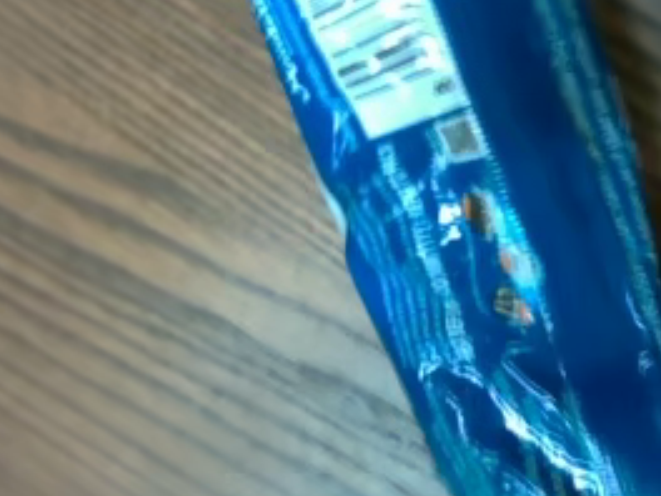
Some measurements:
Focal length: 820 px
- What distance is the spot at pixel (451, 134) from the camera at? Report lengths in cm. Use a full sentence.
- The depth of the spot at pixel (451, 134) is 10.9 centimetres.
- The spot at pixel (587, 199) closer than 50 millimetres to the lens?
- no
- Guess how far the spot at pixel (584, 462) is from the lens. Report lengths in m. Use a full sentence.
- The spot at pixel (584, 462) is at a depth of 0.116 metres.
